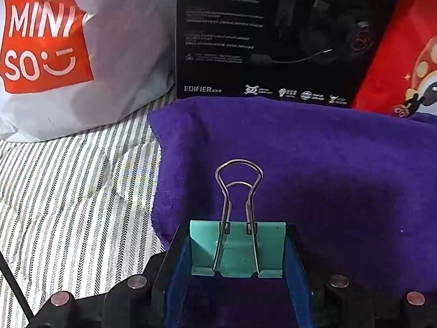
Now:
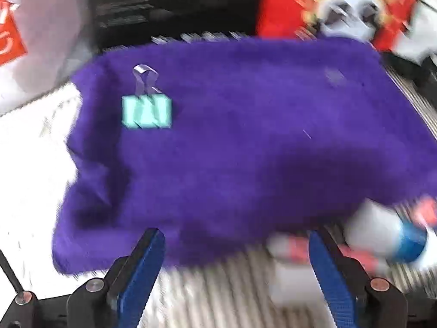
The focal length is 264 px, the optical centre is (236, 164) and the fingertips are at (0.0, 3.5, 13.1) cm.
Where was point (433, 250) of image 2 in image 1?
out of view
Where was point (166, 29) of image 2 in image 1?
[263, 78]
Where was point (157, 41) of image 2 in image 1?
[252, 91]
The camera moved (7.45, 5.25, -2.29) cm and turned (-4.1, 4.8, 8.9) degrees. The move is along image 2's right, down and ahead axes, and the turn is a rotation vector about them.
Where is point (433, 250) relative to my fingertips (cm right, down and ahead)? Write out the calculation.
Match in image 1: out of view, so can't triangulate
Depth by eye ~ 15.3 cm
Right of the camera ~ 15.1 cm
Down from the camera ~ 6.6 cm
From the fingertips = (right, down, depth) - fingertips = (15.1, 6.6, 15.3) - (0.0, 3.5, 13.1) = (15.1, 3.1, 2.2) cm
If I closed now, would that point be between the fingertips? no
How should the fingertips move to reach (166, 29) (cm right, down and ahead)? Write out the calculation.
Match in image 1: (263, 78)
Lens distortion: too large to triangulate
Depth by eye ~ 28.0 cm
Right of the camera ~ -8.5 cm
Down from the camera ~ -16.2 cm
From the fingertips = (right, down, depth) - fingertips = (-8.5, -16.2, 28.0) - (0.0, 3.5, 13.1) = (-8.5, -19.7, 14.9) cm
If I closed now, would that point be between the fingertips? no
